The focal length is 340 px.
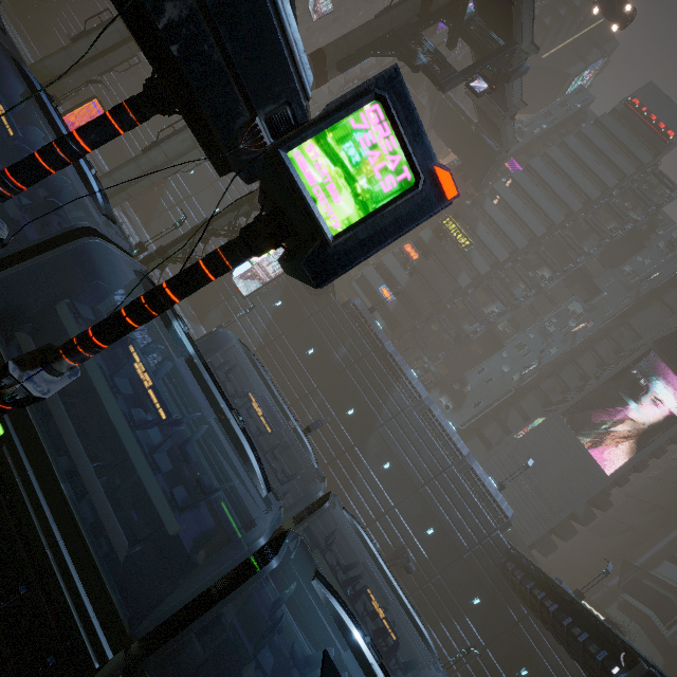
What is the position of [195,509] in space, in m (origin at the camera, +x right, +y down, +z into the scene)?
(-3.37, 4.01, 7.95)

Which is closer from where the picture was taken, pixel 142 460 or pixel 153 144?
pixel 142 460

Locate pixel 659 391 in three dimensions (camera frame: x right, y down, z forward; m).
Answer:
(51.25, 8.53, 54.03)

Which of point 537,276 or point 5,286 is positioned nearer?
point 5,286

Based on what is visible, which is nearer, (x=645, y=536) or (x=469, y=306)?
(x=469, y=306)

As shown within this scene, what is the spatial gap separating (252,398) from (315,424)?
584 centimetres

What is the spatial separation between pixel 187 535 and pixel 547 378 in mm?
47546

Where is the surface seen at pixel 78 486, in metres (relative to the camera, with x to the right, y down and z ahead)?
(-5.94, 3.38, 7.74)

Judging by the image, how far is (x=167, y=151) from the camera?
22.0 m

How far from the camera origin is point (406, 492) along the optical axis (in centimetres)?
2881

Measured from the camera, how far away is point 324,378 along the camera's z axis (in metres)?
31.1

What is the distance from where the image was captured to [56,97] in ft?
75.9

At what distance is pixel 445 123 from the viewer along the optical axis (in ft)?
145

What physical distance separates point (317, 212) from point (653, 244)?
201 feet

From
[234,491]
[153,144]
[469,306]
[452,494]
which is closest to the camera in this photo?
[234,491]

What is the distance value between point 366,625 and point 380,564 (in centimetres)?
196

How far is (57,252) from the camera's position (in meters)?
7.80

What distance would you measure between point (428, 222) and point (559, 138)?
23.5 m

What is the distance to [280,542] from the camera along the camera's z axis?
7473mm

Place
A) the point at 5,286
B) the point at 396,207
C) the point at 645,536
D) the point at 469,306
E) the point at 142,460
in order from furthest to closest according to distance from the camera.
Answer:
the point at 645,536 > the point at 469,306 > the point at 5,286 > the point at 142,460 > the point at 396,207

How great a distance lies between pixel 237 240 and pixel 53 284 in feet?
25.1

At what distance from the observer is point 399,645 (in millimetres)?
11977

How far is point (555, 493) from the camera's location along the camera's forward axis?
126ft
